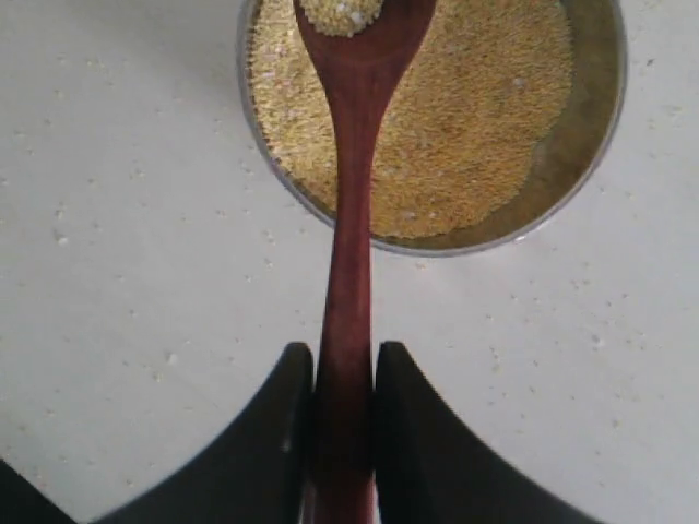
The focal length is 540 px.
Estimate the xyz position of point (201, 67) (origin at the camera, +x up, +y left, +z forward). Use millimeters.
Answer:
(80, 67, 250)

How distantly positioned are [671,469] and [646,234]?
117mm

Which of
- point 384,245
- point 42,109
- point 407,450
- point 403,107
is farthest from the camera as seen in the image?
point 42,109

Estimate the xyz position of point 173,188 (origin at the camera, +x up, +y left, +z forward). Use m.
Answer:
(0.024, 0.081, 0.253)

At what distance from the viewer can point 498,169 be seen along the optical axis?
0.22 metres

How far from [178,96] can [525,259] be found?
0.18 metres

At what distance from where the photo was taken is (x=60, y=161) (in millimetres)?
250

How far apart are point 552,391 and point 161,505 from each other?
0.24m

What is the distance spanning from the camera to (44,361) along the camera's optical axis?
254mm

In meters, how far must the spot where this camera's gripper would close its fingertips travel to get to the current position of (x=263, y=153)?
0.10

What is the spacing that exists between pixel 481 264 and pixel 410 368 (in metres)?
0.17

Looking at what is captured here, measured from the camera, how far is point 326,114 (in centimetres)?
20.2

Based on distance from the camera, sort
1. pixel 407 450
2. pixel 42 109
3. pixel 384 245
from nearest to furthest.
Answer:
1. pixel 407 450
2. pixel 384 245
3. pixel 42 109

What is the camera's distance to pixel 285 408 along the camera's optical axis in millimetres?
87

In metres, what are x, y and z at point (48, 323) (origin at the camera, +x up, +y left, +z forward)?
(-0.039, 0.139, 0.254)

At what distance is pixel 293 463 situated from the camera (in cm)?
7.4

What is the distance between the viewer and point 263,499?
63mm

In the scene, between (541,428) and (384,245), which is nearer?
(384,245)

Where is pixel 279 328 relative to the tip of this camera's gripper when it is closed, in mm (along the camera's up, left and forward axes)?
(-10, 32, 137)

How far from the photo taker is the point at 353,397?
0.320ft

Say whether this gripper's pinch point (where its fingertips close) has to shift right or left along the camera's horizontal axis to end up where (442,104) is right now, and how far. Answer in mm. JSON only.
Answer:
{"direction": "right", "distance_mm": 41}

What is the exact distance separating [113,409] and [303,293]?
0.10m

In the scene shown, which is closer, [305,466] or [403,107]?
[305,466]

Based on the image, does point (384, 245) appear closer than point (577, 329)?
Yes

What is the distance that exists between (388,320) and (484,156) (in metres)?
0.09

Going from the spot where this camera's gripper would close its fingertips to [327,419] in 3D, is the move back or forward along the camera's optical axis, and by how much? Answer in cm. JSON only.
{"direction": "back", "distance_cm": 2.4}

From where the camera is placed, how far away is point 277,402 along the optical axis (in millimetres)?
89
